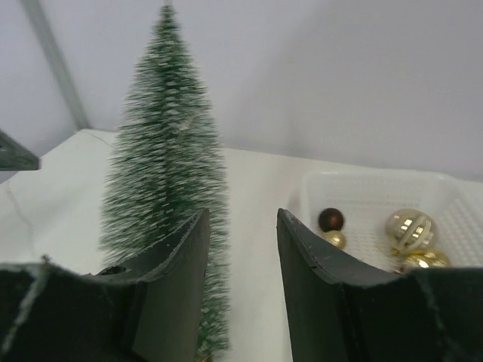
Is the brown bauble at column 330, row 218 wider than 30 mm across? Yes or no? Yes.
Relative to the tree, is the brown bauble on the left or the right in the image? Right.
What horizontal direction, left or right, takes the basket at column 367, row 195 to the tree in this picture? Left.
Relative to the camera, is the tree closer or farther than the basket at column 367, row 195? Closer.
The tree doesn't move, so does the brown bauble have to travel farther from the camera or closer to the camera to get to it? Closer.
